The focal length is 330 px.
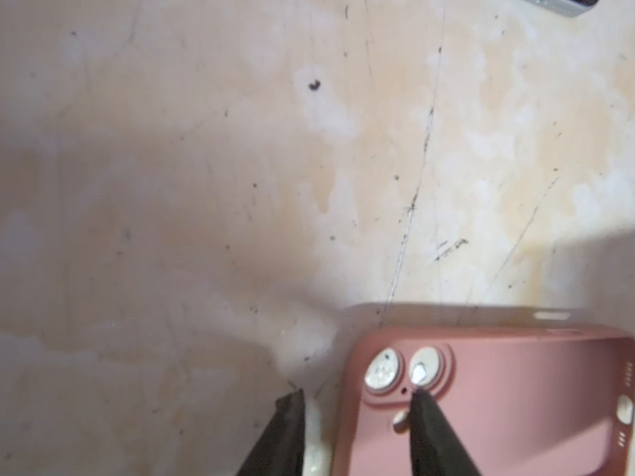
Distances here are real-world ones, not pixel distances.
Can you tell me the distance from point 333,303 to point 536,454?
0.384 feet

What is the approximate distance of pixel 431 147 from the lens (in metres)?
0.114

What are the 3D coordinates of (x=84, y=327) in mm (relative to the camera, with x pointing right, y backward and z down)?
(-56, -91, 20)

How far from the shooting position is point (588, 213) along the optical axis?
0.140m

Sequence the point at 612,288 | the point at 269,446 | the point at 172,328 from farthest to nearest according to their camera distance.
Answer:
the point at 612,288
the point at 172,328
the point at 269,446

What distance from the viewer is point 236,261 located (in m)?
0.100

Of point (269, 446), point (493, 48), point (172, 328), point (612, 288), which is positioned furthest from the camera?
point (612, 288)

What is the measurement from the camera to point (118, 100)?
0.089 meters

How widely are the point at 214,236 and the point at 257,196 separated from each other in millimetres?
15

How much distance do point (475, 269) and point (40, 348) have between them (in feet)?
0.431

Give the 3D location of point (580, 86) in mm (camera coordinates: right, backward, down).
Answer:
(117, -134, -63)

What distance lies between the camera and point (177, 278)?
0.314 ft

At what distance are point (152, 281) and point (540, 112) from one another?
15.2cm

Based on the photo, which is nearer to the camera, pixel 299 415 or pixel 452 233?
pixel 299 415

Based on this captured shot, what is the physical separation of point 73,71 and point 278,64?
0.049 m

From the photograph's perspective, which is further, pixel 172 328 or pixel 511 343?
pixel 511 343

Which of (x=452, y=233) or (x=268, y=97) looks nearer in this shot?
(x=268, y=97)

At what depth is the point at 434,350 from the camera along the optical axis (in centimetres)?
12.1

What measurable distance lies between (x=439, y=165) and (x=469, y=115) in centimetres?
2.2

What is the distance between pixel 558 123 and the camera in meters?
0.131

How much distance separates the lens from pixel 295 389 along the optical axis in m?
0.107

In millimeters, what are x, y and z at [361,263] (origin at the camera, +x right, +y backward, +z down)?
(15, -110, 8)

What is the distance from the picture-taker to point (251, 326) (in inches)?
4.02
